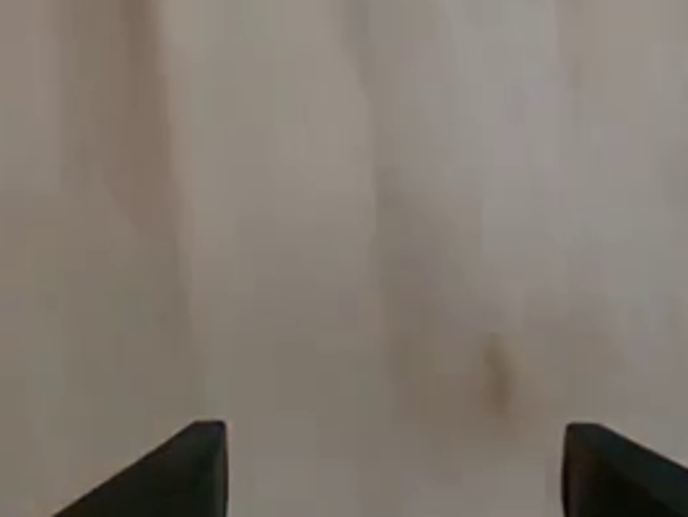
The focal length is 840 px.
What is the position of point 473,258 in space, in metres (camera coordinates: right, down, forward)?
(0.031, 0.000, 0.201)

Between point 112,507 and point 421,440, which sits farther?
point 421,440

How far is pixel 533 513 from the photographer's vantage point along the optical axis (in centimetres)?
20.0

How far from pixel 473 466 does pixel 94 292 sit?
0.333 feet

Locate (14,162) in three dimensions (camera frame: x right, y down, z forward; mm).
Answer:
(-81, -23, 205)

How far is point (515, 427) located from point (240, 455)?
67 mm

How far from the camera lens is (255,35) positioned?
0.667 ft

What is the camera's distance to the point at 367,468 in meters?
0.201

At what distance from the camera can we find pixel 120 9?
20.5 cm

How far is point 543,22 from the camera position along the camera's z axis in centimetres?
20.1

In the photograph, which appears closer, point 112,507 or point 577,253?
point 112,507

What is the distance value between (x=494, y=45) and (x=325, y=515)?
0.392 ft

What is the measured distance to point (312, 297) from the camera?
7.96 inches

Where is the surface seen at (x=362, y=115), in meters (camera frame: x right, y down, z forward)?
(0.004, -0.034, 0.202)

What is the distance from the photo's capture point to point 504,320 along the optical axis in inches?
7.90

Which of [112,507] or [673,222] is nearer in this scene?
[112,507]

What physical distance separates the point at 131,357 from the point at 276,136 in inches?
2.53

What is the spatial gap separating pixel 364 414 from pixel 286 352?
0.024 meters

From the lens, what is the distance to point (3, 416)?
0.205 m

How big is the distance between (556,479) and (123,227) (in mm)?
121

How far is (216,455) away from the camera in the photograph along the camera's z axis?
0.094 meters
